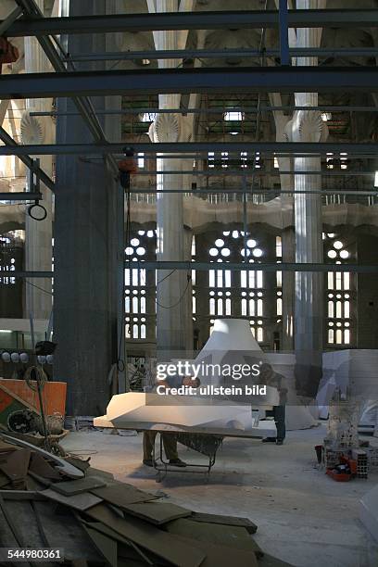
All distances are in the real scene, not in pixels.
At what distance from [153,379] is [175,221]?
42.9 feet

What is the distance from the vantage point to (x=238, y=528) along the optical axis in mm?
6703

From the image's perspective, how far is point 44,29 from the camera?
8594 millimetres

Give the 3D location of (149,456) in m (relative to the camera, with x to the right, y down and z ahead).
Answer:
(-0.60, 2.64, 10.41)

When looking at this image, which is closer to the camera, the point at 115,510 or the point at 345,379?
the point at 115,510

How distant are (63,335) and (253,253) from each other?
28.8 m

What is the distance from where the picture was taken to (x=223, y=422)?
951cm

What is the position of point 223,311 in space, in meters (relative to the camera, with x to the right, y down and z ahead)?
(2.22, 1.80, 43.38)

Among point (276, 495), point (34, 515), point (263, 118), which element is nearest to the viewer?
point (34, 515)

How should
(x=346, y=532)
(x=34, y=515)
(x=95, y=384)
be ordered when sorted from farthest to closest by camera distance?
(x=95, y=384) → (x=346, y=532) → (x=34, y=515)

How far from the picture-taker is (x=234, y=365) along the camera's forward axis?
1705cm

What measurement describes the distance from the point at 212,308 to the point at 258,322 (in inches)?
119

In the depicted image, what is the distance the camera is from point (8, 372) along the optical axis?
24078 millimetres

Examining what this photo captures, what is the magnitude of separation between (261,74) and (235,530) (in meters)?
4.88

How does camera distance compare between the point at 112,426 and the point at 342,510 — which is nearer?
the point at 342,510

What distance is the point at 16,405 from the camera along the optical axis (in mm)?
12500

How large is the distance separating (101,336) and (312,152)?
6358 millimetres

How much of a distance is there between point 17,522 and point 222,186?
38.1 meters

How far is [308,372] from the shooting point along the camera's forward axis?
26.0 m

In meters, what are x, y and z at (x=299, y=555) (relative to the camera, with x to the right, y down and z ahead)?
(1.03, 2.53, 6.34)

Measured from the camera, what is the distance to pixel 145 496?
271 inches

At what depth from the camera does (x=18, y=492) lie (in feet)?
20.7

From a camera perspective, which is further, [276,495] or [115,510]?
[276,495]
